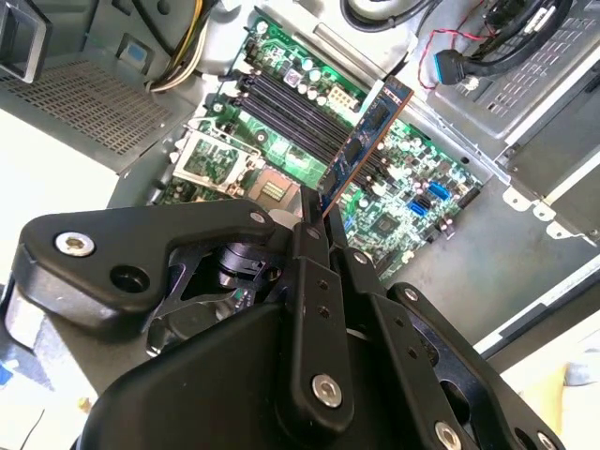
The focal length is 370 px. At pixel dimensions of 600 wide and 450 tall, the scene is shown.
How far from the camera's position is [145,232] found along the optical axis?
8.2 centimetres

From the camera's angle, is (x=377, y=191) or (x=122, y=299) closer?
(x=122, y=299)

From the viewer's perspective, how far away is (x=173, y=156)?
1.010 feet

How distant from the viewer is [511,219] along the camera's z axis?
0.983 feet

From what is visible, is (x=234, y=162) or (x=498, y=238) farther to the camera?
(x=234, y=162)

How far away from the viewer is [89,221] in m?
0.077

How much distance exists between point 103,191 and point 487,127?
219 mm

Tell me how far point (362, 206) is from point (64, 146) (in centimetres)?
24.8

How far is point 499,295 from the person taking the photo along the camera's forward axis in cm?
27.3

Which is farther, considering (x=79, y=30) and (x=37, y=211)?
(x=79, y=30)

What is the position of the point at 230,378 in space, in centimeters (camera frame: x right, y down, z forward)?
(-1.2, 2.7, 6.5)

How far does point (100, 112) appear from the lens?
0.228 meters

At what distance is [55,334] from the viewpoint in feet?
0.213

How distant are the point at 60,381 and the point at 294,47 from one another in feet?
0.918

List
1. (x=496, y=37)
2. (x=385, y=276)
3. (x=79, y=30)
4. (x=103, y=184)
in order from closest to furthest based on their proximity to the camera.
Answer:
(x=103, y=184), (x=496, y=37), (x=79, y=30), (x=385, y=276)

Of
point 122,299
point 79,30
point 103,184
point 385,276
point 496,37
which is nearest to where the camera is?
point 122,299

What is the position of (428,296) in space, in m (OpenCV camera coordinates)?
(0.119, 0.066, 0.339)

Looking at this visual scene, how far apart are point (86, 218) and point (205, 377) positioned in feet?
0.139

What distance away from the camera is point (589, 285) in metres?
0.206

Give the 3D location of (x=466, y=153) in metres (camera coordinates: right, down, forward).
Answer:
(0.153, -0.065, 0.337)

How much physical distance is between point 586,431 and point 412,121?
705 mm

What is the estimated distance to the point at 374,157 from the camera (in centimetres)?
32.5

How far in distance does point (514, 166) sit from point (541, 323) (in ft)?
0.550
